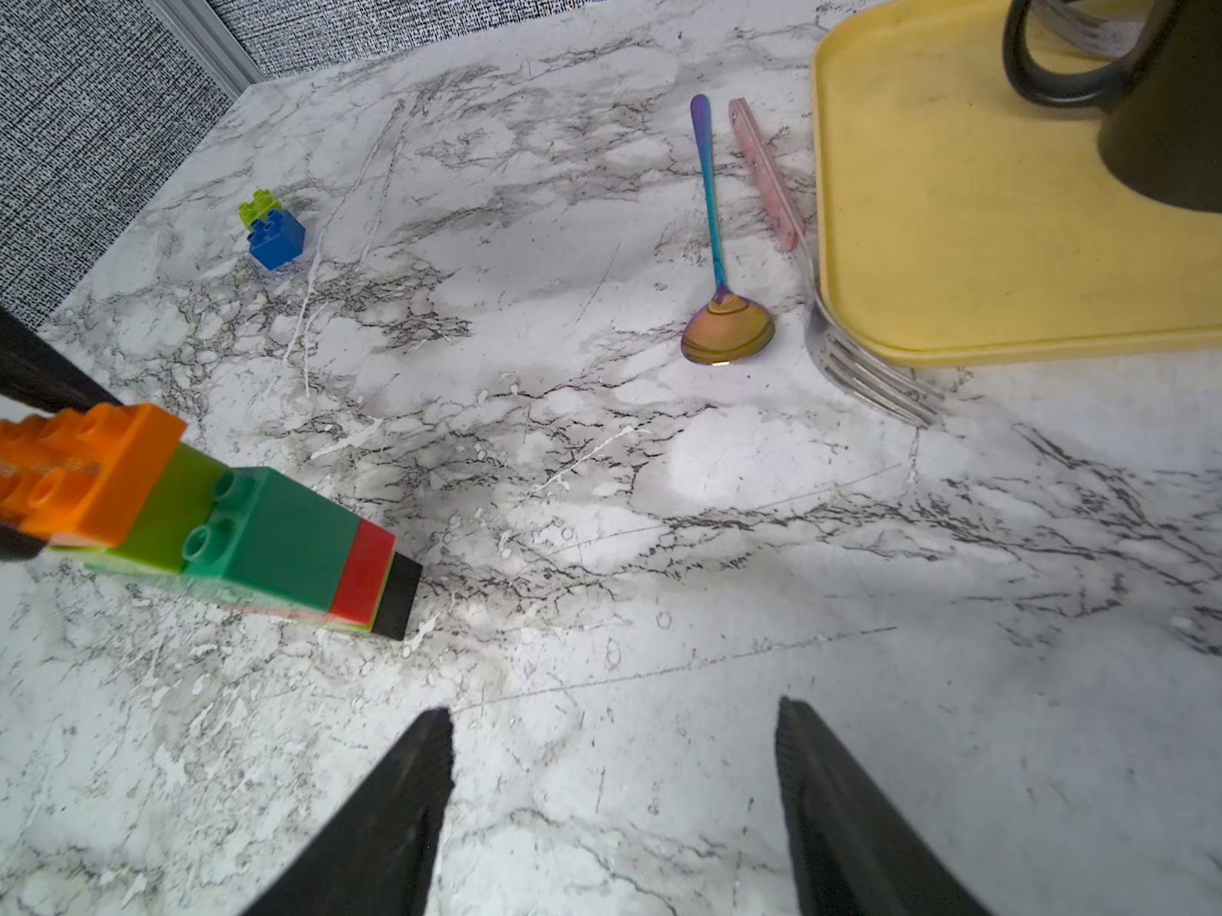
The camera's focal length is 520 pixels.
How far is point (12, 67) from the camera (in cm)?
54.6
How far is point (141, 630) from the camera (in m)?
0.283
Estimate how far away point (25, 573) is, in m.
0.345
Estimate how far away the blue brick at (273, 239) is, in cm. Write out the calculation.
Real span ≈ 4.2 cm
Opposite edges: (252, 254), (299, 223)
Apparent span = √((299 − 252)² + (254 − 223)²) = 56 px
Depth = focal length × real span ÷ apparent span = 520 × 4.2 ÷ 56 = 39.0 cm
